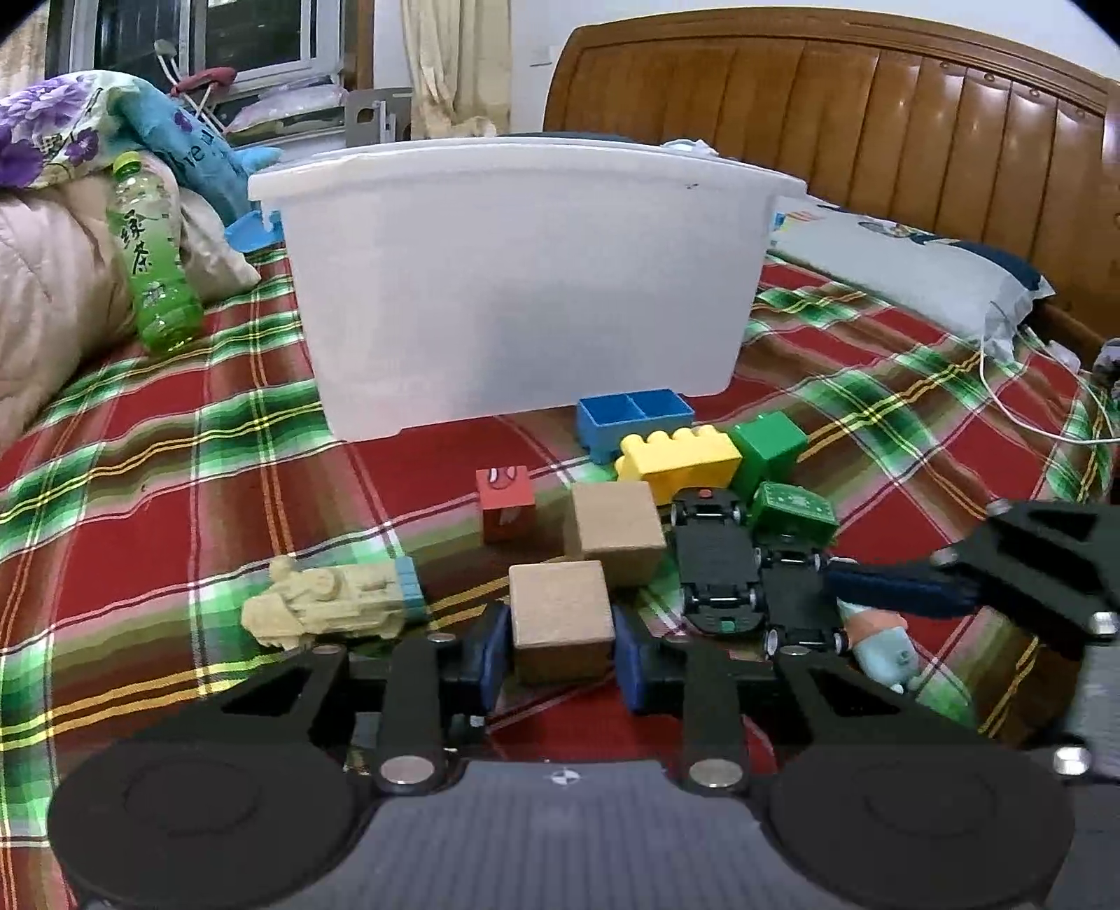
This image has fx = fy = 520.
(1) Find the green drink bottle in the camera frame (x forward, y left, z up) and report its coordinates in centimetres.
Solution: (30.8, 35.1, 20.4)
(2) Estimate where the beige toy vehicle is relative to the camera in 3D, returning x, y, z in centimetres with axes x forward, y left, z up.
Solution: (15.1, 7.3, -3.4)
